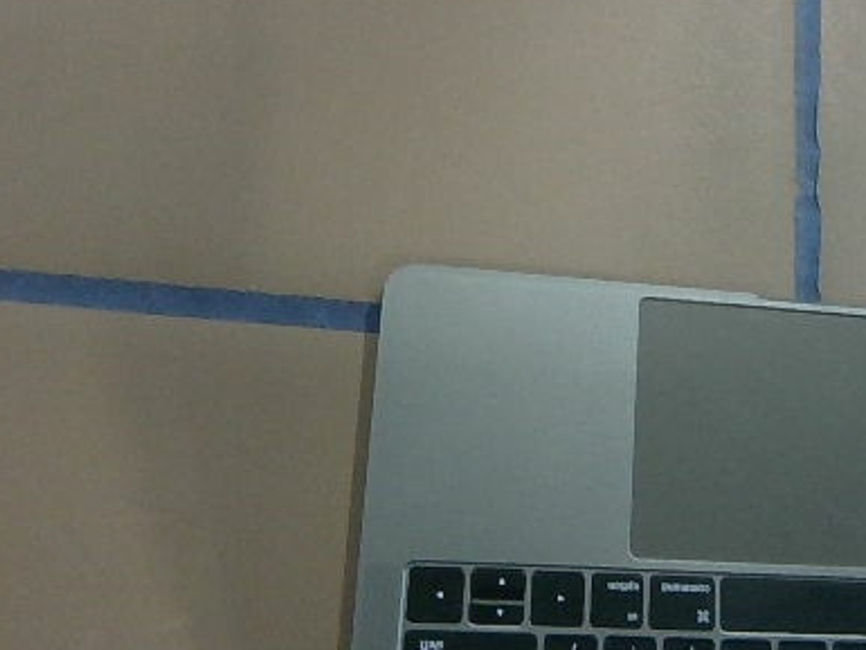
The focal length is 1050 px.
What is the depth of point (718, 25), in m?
0.388
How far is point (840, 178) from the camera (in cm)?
38.5
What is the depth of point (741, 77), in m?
0.386
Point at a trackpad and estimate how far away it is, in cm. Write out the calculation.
Pixel: (824, 432)
Opposite edges: (820, 565), (831, 314)
Size in pixels = sqrt((831 - 820)^2 + (565 - 314)^2) = 251 px
Actual size: about 8.5 cm
Distance from the camera = focal length * actual size / size in pixels = 1050 * 8.5 / 251 = 35.6 cm
